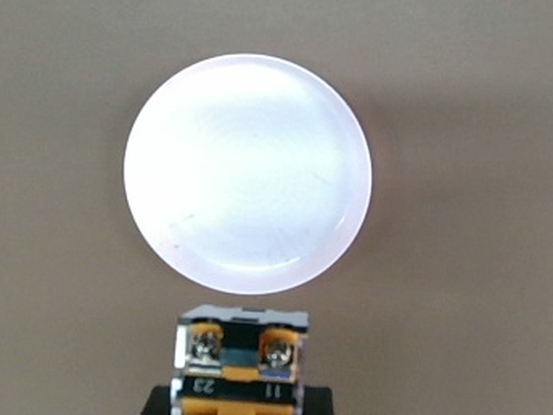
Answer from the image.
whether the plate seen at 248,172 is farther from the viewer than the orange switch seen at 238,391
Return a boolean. True
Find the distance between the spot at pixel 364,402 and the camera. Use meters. Looks like 0.535 m.
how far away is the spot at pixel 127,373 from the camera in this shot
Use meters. About 0.541 m from the camera.
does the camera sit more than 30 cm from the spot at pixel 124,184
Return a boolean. True
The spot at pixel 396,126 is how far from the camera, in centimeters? The depth is 46.5 cm.
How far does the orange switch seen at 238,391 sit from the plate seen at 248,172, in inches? Straight line: 13.7 in.
